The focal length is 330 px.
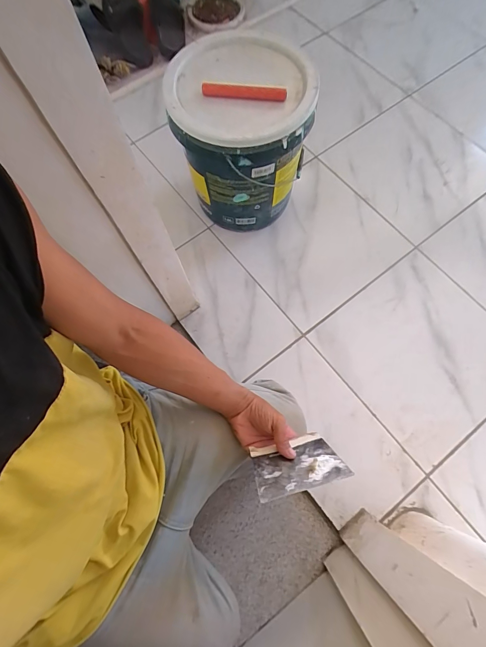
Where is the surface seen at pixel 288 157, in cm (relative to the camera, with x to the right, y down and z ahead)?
(9.6, -34.9, 69.5)

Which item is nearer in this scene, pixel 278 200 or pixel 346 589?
pixel 346 589

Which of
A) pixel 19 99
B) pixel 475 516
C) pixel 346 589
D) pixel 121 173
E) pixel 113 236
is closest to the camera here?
pixel 19 99

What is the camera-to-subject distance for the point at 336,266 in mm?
889

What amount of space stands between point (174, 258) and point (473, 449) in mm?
758

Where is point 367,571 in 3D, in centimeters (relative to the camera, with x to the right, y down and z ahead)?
(19.8, 39.3, 52.5)

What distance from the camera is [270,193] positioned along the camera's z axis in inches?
30.87

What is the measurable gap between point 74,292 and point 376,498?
2.347 feet

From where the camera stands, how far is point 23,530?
28.9 cm

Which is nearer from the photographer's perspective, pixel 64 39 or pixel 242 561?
pixel 64 39

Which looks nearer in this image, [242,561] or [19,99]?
[19,99]

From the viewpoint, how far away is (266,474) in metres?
0.502

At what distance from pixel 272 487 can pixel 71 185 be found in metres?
0.476

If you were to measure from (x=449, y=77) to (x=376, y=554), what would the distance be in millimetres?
1398

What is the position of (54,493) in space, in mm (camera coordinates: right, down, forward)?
(-180, 163, 317)

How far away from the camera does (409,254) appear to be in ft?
2.919

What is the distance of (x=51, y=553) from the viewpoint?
1.061 ft

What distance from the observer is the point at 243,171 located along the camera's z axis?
67.5 cm

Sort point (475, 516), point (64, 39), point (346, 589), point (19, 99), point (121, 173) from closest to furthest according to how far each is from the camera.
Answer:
point (64, 39)
point (19, 99)
point (121, 173)
point (346, 589)
point (475, 516)

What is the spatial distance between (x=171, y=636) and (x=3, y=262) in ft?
1.918

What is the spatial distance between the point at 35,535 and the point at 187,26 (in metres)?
1.556

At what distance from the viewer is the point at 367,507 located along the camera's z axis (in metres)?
0.695

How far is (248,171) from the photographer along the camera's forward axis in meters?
0.682
